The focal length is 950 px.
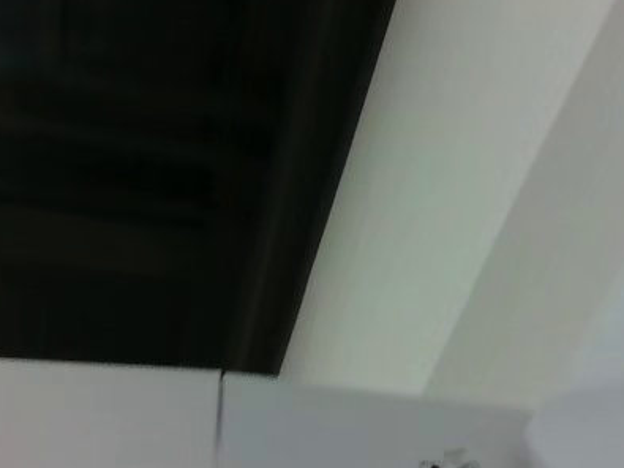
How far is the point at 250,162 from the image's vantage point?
9.377ft

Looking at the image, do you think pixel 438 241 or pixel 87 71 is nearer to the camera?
pixel 438 241

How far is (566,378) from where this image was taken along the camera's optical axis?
989 millimetres

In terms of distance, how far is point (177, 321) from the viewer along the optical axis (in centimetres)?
327.4

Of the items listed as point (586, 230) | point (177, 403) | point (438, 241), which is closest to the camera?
point (177, 403)

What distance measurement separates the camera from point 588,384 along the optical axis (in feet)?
3.08

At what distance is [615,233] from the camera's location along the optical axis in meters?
1.14

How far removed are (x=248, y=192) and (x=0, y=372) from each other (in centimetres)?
193.0

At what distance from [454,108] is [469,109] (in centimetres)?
8.2

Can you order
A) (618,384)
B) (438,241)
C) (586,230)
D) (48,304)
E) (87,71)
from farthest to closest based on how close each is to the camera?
(48,304) > (87,71) > (438,241) > (586,230) > (618,384)

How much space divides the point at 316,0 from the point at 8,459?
169.6 centimetres

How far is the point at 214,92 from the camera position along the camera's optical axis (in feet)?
8.89

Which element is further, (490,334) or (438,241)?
(438,241)

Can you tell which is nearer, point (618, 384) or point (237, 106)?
point (618, 384)

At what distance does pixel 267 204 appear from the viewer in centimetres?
283.9

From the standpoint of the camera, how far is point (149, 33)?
259.3 centimetres

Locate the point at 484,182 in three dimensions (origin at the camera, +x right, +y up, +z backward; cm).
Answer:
(28.0, 8.3, -155.7)

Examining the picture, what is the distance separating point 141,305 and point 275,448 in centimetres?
227.6

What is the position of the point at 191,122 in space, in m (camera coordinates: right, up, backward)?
(-0.343, 0.318, -2.768)

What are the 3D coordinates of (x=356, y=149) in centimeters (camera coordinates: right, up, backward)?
(11.5, 21.9, -249.5)

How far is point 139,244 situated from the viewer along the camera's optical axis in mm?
3052

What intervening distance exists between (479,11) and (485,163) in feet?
1.06

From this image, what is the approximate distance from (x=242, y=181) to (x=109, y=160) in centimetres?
39.2
